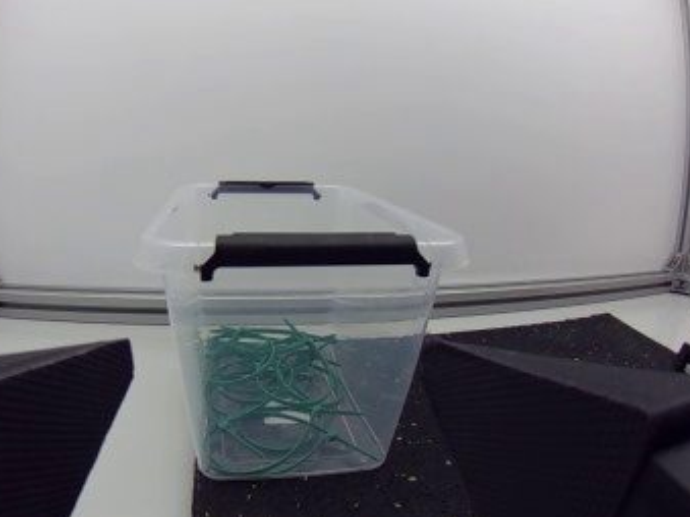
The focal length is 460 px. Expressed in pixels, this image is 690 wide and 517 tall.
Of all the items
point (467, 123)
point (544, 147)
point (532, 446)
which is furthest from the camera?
point (544, 147)

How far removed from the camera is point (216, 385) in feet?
0.85

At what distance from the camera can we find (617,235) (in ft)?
2.58

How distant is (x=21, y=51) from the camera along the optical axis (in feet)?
1.53

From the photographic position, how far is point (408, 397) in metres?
0.42

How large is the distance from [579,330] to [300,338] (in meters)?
0.50

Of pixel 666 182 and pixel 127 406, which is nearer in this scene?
pixel 127 406

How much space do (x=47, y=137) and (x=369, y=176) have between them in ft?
1.47

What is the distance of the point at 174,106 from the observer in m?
0.54

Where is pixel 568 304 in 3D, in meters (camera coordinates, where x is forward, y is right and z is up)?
(0.733, 0.390, -0.083)

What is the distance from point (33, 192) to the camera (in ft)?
1.71

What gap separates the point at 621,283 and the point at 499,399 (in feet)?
2.79

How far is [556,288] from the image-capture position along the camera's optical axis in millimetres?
718

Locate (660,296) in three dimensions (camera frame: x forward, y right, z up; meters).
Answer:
(0.796, 0.661, -0.088)

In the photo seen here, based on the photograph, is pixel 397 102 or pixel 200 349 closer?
pixel 200 349

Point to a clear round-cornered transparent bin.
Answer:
(300,304)

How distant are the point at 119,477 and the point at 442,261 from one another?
0.27 m

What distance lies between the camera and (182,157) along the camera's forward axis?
0.56m
